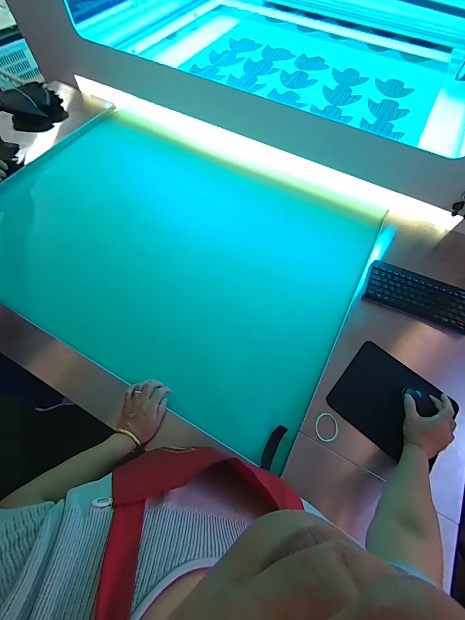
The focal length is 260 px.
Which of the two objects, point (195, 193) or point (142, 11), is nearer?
point (195, 193)

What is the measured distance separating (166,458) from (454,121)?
1.704 m

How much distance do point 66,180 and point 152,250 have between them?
0.435m

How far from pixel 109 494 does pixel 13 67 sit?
7.726 ft

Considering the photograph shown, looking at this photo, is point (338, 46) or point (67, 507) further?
point (338, 46)

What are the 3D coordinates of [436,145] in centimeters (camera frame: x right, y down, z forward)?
(84.1, -67.8, 107.1)

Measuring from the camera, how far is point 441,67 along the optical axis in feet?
4.636

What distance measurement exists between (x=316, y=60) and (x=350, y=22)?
1.726 feet

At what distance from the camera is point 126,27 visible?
56.55 inches

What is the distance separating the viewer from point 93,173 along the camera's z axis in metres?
1.106

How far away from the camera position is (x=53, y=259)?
87.2 centimetres

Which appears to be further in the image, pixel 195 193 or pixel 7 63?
pixel 7 63

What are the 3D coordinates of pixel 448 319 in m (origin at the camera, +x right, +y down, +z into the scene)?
(0.587, 0.026, 0.705)

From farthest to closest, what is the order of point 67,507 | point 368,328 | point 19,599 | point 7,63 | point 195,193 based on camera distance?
point 7,63, point 195,193, point 368,328, point 67,507, point 19,599

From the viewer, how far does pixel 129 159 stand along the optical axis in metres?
1.186

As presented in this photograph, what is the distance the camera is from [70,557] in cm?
17.5

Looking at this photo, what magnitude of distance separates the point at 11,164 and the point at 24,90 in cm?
36.6

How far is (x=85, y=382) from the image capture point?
145.4 centimetres

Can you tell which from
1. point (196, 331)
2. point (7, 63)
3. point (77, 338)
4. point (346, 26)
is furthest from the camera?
point (346, 26)

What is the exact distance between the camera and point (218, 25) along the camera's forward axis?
5.462ft

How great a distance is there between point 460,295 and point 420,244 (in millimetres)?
310

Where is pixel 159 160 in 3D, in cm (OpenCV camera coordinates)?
(-33.9, -69.4, 120.7)

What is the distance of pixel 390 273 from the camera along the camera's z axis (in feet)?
2.506
